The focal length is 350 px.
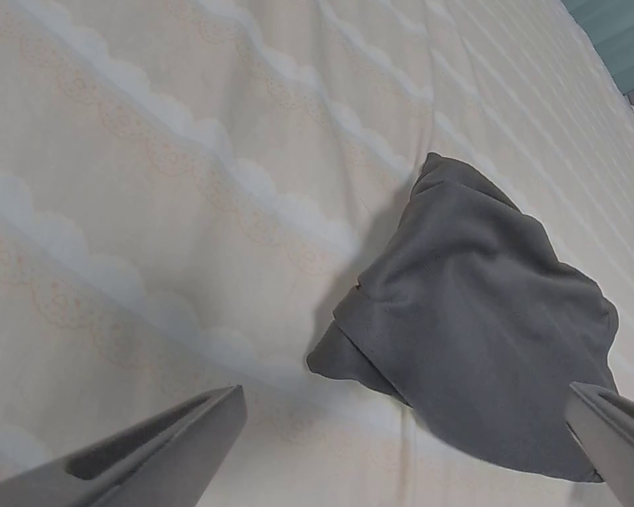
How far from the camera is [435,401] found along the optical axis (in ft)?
0.561

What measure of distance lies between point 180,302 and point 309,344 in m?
0.062

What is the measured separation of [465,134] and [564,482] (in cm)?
33.8

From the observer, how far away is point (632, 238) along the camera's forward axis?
1.631ft

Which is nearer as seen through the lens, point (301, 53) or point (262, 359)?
point (262, 359)

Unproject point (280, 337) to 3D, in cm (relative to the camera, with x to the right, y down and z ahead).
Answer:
(-1.8, 3.9, 16.3)

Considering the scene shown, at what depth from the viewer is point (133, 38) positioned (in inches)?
6.09

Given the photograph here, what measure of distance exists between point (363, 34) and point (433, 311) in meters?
0.215

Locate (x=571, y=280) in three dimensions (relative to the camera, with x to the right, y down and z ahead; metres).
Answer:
(0.214, 0.028, 0.244)

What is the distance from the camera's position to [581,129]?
47.4 centimetres

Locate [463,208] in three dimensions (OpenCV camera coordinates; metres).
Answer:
(0.077, -0.024, 0.171)

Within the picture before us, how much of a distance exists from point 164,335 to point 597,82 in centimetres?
115.8

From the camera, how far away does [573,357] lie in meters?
0.228

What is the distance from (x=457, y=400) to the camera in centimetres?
17.4

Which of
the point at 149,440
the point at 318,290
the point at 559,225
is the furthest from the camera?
the point at 559,225

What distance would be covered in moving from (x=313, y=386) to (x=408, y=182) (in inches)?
5.62

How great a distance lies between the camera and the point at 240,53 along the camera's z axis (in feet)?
0.600

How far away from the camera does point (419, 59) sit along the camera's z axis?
26.6 centimetres

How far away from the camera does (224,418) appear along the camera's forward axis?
96 millimetres

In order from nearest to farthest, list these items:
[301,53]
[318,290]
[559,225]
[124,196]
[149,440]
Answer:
1. [149,440]
2. [124,196]
3. [318,290]
4. [301,53]
5. [559,225]

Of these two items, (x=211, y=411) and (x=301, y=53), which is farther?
(x=301, y=53)

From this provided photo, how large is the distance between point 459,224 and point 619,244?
508 millimetres

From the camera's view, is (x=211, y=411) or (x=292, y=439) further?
(x=292, y=439)
